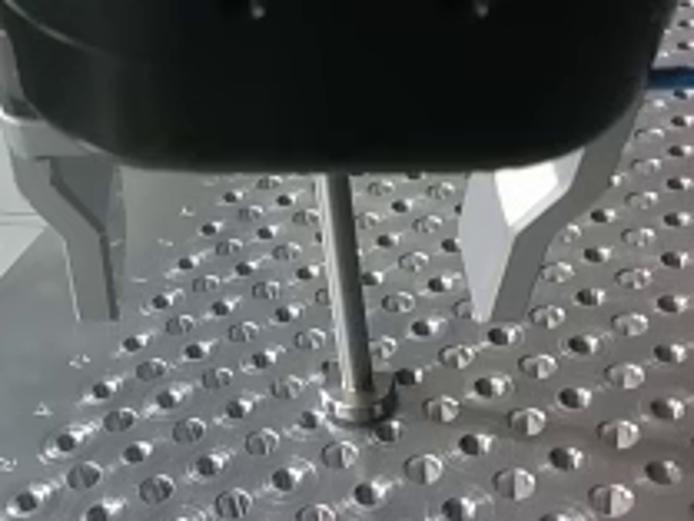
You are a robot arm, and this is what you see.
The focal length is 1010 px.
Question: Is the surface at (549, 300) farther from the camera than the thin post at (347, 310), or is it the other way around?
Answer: It's the surface at (549, 300).

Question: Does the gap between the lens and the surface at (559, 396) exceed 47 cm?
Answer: no

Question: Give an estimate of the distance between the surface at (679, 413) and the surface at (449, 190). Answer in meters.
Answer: approx 0.115 m

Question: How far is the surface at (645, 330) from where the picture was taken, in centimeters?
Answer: The depth is 27.2 cm.

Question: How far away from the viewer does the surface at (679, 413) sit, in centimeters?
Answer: Approximately 24.7 cm.

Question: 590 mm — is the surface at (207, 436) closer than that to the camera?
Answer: yes

